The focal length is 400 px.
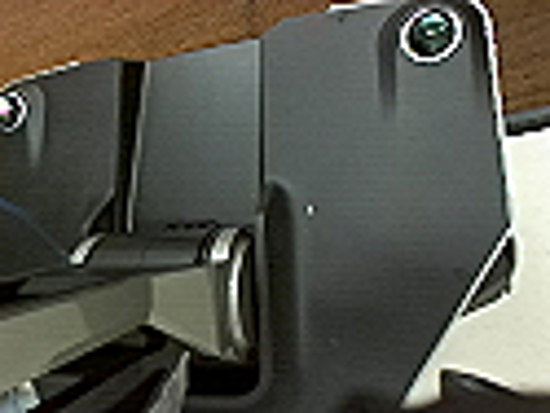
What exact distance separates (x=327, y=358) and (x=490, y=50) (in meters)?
0.335

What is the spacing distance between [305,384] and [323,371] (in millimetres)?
22

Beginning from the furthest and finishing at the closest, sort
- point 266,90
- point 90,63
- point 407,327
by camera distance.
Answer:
point 90,63, point 266,90, point 407,327

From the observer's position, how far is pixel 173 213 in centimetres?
48.8

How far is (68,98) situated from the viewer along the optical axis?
1.715 feet

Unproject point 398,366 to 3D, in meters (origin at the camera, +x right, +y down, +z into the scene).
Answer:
(0.114, 0.150, 0.379)

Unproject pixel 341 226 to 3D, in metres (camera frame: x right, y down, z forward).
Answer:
(0.067, 0.020, 0.411)

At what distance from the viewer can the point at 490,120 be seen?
1.286 ft

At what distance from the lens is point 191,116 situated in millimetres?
502

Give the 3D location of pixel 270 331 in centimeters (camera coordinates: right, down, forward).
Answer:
(-0.5, 12.7, 40.1)

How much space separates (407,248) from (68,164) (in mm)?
430

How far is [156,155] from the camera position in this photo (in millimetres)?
508

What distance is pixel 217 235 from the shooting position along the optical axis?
360mm

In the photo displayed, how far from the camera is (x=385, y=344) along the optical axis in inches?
15.10

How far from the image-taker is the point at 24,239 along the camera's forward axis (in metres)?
0.522

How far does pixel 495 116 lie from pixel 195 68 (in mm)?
344

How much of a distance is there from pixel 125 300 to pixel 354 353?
241 mm

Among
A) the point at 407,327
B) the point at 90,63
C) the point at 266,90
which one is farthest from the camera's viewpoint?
the point at 90,63

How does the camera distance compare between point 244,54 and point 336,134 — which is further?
point 244,54

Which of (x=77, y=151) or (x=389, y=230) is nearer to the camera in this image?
(x=389, y=230)

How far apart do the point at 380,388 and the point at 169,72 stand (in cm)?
44.4

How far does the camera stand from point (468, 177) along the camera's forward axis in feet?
1.289

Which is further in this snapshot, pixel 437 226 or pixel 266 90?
pixel 266 90
